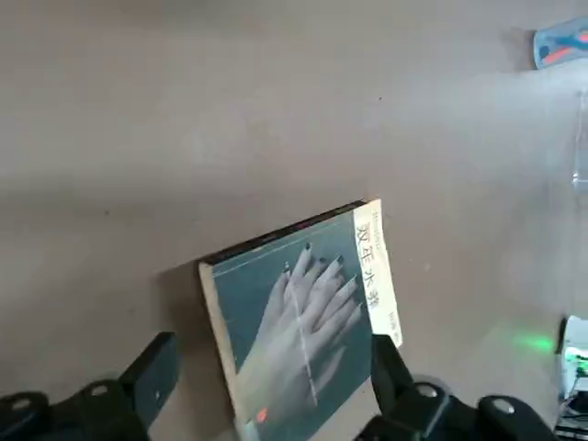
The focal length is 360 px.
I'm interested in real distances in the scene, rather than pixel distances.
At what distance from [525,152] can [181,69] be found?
2.460 ft

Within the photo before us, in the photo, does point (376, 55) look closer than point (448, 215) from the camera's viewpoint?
Yes

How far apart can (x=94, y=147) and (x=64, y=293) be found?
83 mm

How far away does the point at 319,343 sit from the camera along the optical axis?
297 millimetres

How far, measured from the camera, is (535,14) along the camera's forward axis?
762mm

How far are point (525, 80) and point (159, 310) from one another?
83.7 cm

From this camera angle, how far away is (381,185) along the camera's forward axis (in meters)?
0.39

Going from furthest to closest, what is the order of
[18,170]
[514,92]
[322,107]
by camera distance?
[514,92]
[322,107]
[18,170]

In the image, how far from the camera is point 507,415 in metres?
0.09

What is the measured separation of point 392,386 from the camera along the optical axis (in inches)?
4.23

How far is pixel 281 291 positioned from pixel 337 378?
109 millimetres

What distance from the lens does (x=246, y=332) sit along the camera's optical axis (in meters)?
0.24

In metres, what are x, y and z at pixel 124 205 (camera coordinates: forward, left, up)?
(0.214, 0.103, 0.012)

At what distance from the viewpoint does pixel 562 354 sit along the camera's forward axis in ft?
3.12

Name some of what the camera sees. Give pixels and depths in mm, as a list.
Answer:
- book (299, 312): 281 mm

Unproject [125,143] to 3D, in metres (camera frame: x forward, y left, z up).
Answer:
(0.214, 0.103, 0.049)

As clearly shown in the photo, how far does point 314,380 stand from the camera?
291 millimetres

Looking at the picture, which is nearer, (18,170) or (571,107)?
(18,170)
